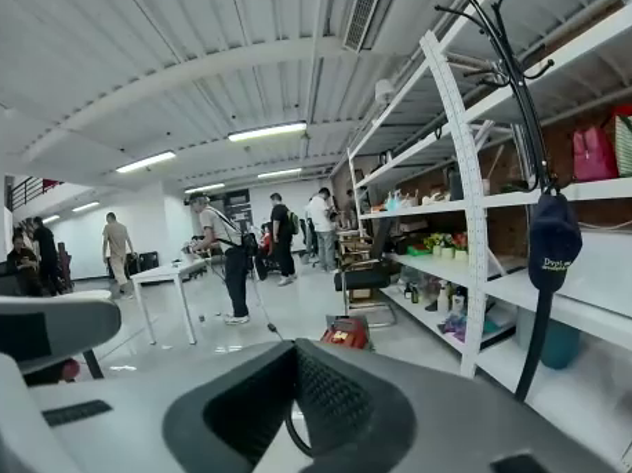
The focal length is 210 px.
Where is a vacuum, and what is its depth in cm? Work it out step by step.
Pixel: (345, 334)
Edge pixels: (324, 333), (369, 333)
Apparent span = 369 - 324 = 45 px
Real span ≈ 23.8 cm
Depth = focal length * real span / apparent span = 210 * 23.8 / 45 = 111.1 cm
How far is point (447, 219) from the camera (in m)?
1.829
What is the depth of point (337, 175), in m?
5.593
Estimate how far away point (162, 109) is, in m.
2.406
